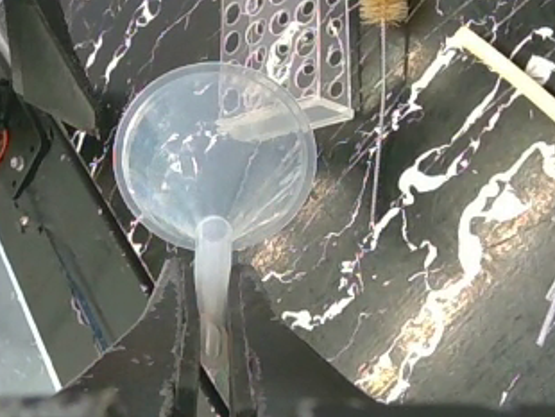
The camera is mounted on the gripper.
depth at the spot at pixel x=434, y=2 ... 0.369 m
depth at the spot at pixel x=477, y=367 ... 0.328 m
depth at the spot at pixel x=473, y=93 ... 0.348 m
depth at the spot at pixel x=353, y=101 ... 0.395 m
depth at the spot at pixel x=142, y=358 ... 0.092 m
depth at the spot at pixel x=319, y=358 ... 0.095 m
